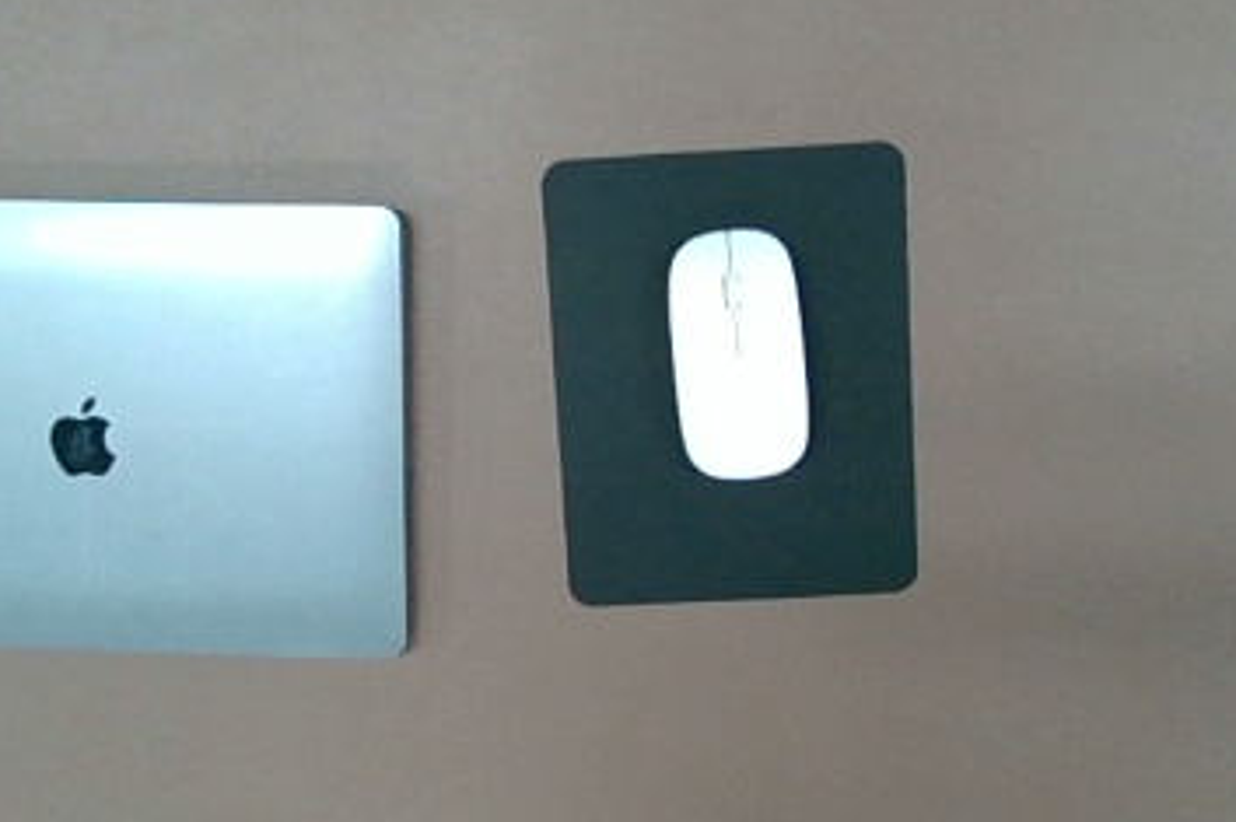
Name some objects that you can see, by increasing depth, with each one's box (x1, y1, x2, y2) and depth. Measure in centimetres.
- white computer mouse: [669, 227, 809, 479], 60.0 cm
- black mouse pad: [543, 143, 917, 605], 64.1 cm

